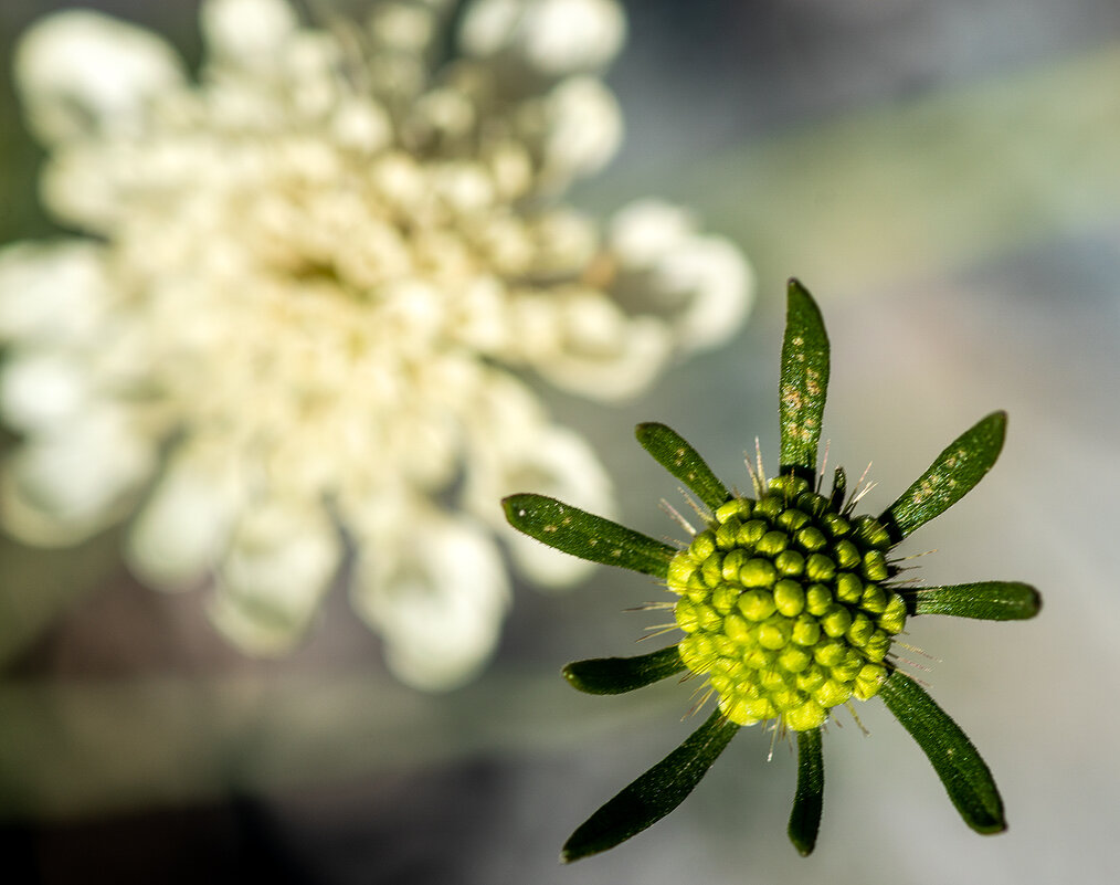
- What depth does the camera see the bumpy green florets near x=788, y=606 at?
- ~55 mm
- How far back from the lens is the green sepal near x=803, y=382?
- ~57 mm
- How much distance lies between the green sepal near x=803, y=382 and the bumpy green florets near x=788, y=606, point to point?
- ~11 mm
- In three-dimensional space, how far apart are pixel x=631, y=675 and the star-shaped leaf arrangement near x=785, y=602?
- ~8 mm
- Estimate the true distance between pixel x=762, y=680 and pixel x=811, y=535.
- ~7 mm
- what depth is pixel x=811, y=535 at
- ~57 mm
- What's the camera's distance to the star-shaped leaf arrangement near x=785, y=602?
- ~55 mm
